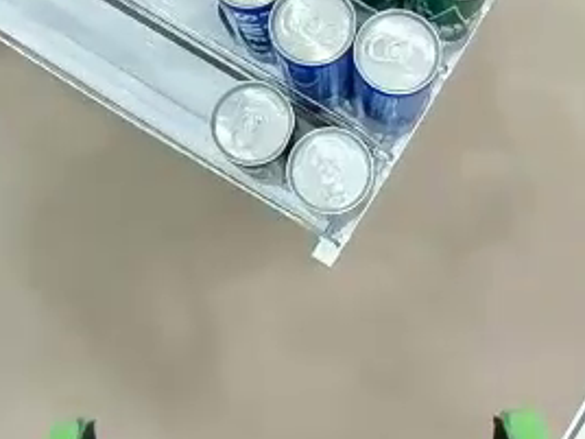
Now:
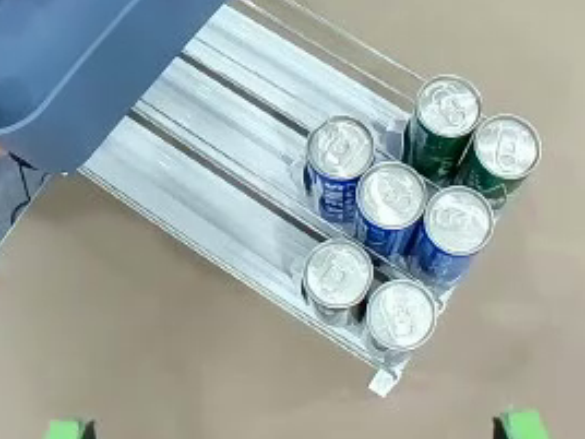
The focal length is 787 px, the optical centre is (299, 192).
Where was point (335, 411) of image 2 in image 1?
[274, 284]
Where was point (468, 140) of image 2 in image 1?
out of view
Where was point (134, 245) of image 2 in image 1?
[43, 105]
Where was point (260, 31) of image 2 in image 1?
out of view
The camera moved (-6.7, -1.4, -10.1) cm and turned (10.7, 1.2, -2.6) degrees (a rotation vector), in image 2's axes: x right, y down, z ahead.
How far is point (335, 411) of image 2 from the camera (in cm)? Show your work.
Match in image 1: (274, 284)
Lens distortion: too large to triangulate
Depth: about 66.3 cm
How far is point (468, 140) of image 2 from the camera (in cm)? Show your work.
Match in image 1: out of view, so can't triangulate
Depth: about 60.1 cm
